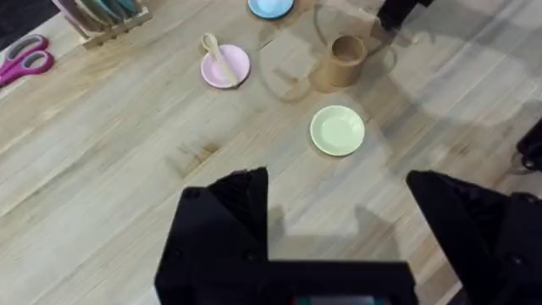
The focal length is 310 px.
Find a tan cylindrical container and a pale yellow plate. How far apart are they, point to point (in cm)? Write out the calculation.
Tan cylindrical container: pixel (347, 51), depth ≈ 46.8 cm
Pale yellow plate: pixel (337, 126), depth ≈ 46.2 cm
Gap in the image plane ≈ 11.6 cm
Depth gap = 46.8 - 46.2 = 0.6 cm
Distance = √(gap in the image plane² + depth gap²) = √(11.6² + 0.6²) = 11.6 cm
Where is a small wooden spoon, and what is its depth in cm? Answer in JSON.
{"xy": [209, 42], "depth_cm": 51.3}
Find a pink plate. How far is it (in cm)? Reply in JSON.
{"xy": [235, 56], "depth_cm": 50.4}
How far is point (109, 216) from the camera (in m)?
0.444
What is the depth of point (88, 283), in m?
0.418
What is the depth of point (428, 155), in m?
0.446
